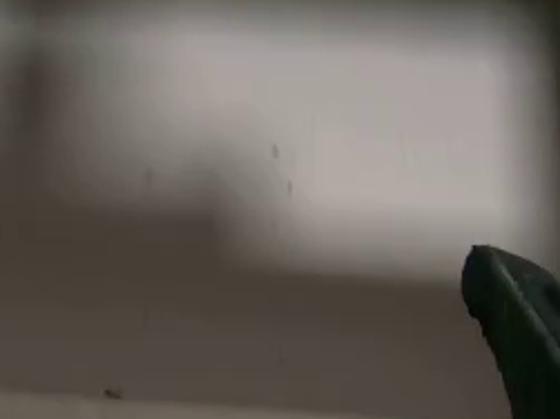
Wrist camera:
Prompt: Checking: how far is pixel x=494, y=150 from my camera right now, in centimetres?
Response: 29.8 centimetres

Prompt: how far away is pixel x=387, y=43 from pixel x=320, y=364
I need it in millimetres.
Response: 129 millimetres

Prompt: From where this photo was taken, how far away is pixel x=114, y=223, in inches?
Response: 10.5 inches

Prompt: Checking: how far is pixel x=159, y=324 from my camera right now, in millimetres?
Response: 260 millimetres

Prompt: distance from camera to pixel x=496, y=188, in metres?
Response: 0.294 metres

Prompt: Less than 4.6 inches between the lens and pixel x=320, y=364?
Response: no

